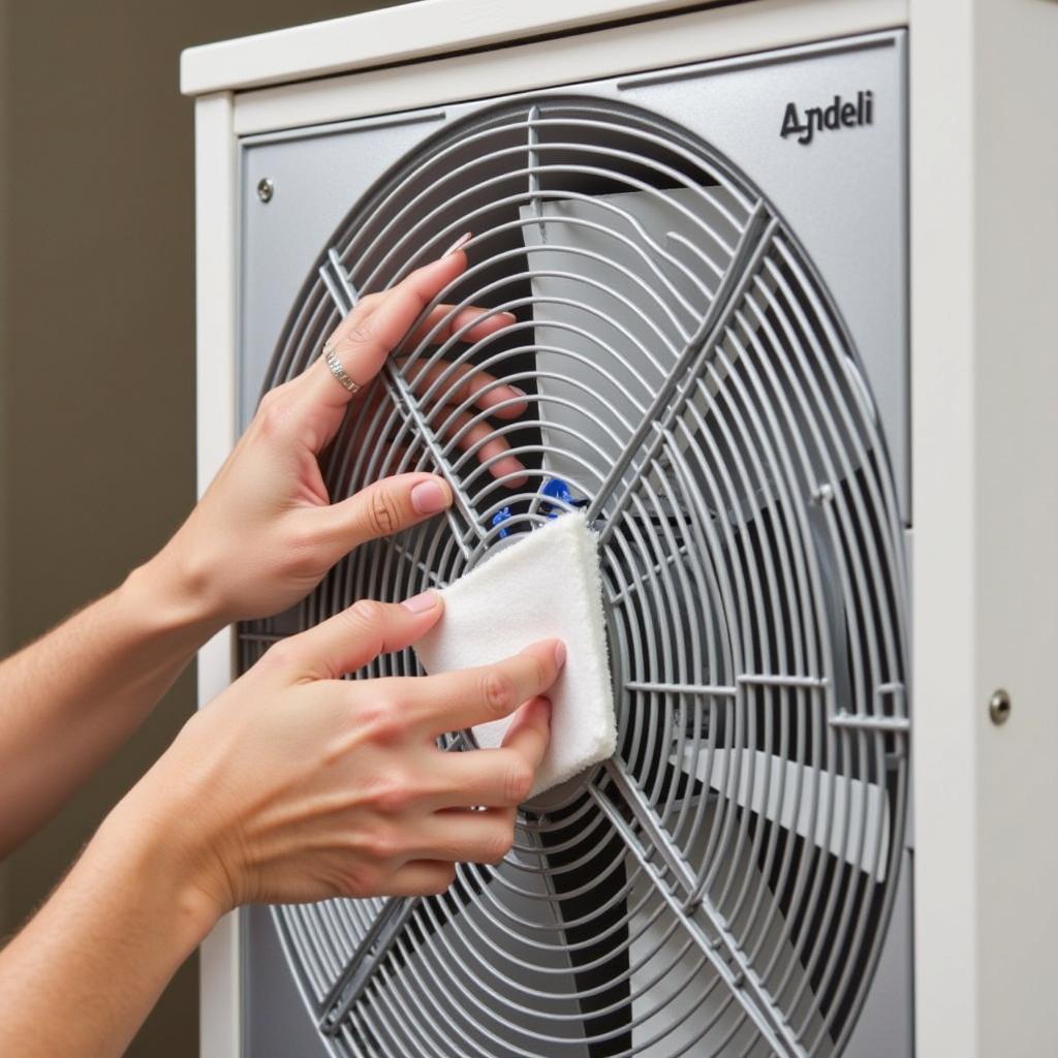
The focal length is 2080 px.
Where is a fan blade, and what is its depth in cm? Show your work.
Location: (806, 809)
Endpoints: (684, 750), (887, 839)
Apparent size = sqrt((887 - 684)**2 + (839 - 750)**2) = 222 px
Physical size ~ 8.7 cm
Depth = focal length * physical size / apparent size = 2080 * 8.7 / 222 = 81.5 cm
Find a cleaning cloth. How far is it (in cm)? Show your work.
Location: (529, 616)
Endpoints: (512, 543), (573, 775)
Apparent size = sqrt((573 - 512)**2 + (775 - 543)**2) = 240 px
Physical size ~ 9.8 cm
Depth = focal length * physical size / apparent size = 2080 * 9.8 / 240 = 84.9 cm
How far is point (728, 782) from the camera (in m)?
0.828
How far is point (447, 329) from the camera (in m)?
0.921
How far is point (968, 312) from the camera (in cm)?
76.2
